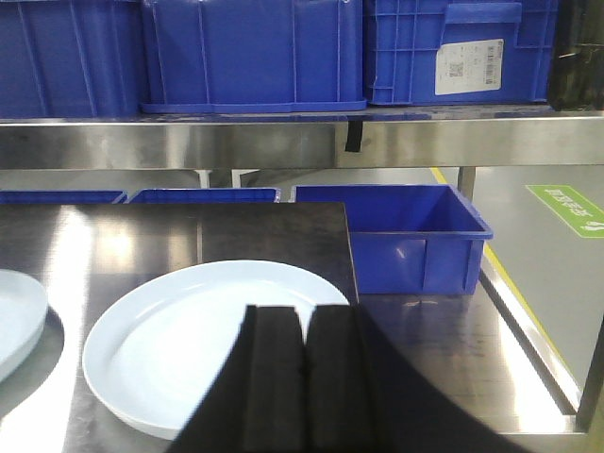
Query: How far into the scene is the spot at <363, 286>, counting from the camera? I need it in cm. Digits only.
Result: 120.7
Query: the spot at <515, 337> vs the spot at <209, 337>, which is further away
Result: spot at <515, 337>
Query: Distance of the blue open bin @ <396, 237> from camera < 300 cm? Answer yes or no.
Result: Yes.
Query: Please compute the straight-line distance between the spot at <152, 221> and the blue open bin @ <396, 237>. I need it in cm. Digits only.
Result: 71.7
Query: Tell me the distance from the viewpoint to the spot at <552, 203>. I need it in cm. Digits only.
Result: 233.6
